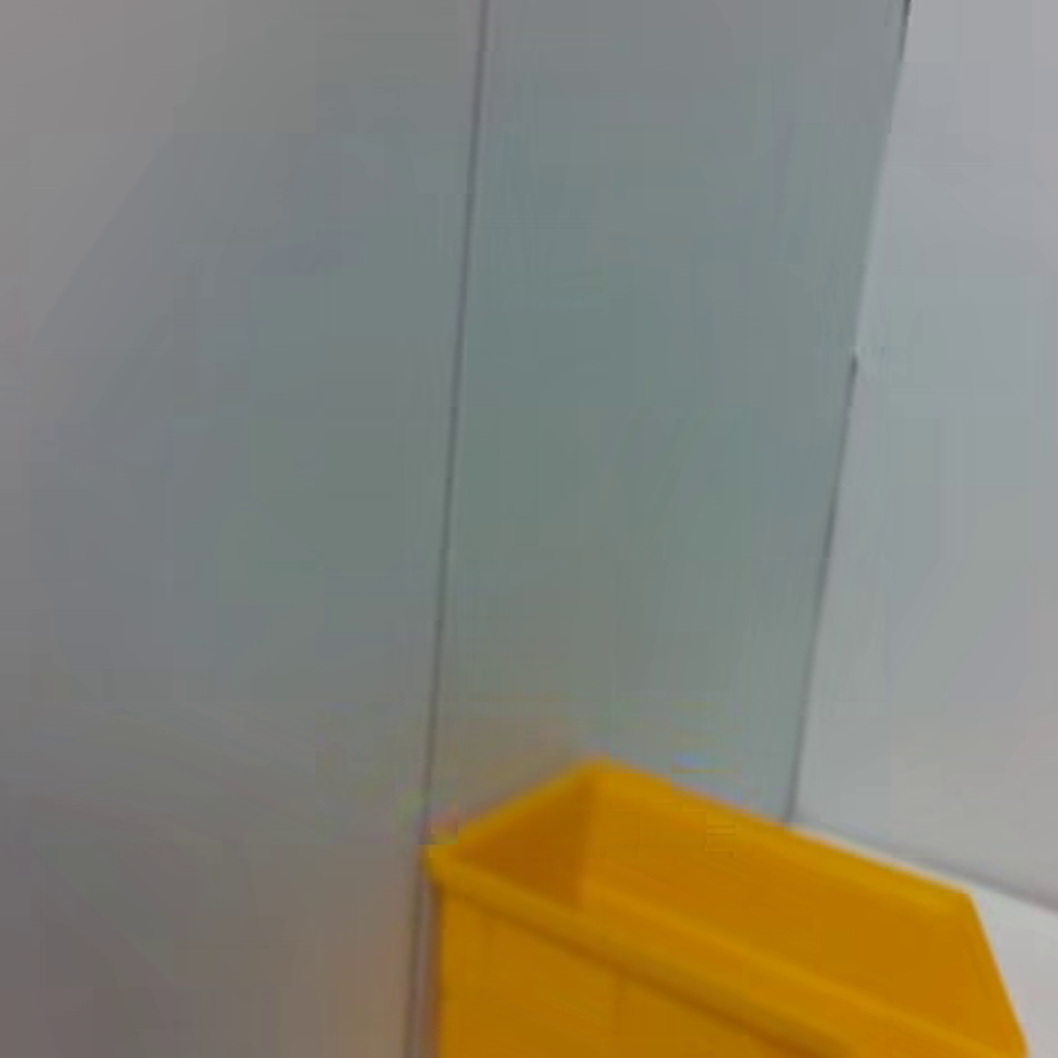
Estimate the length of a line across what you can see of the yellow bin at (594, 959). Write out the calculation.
Physical size ≈ 22.4 cm
Opposite edges: (441, 910), (974, 910)
Size in pixels = 974 - 441 = 533 px
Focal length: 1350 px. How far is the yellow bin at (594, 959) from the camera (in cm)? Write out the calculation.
Depth = focal length * physical size / size in pixels = 1350 * 22.4 / 533 = 56.7 cm
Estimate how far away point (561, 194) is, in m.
0.56
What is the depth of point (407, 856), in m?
0.57
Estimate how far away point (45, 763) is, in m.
0.41
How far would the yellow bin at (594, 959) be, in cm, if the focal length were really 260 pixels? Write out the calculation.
Depth = focal length * physical size / size in pixels = 260 * 22.4 / 533 = 10.9 cm
